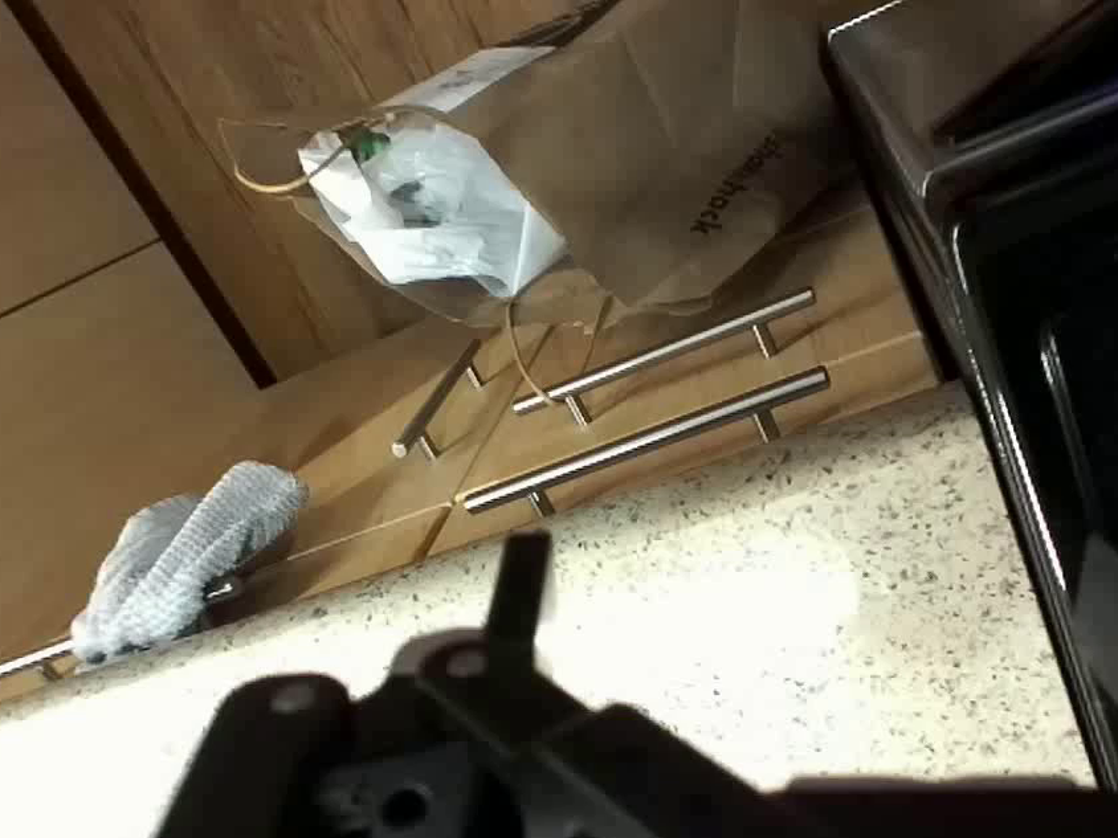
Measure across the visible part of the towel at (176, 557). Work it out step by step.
Physical size ≈ 16.2 cm
Edges: (80, 660), (263, 465)
Size in the image = √((263 - 80)² + (660 - 465)²) = 267 px
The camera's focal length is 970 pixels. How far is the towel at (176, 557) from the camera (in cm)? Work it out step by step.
Distance from the camera = focal length · physical size / size in the image = 970 · 16.2 / 267 = 58.9 cm
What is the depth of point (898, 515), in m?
0.40
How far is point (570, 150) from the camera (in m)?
0.66
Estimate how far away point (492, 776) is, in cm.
10.5
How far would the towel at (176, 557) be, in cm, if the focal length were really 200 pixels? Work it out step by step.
Distance from the camera = focal length · physical size / size in the image = 200 · 16.2 / 267 = 12.1 cm
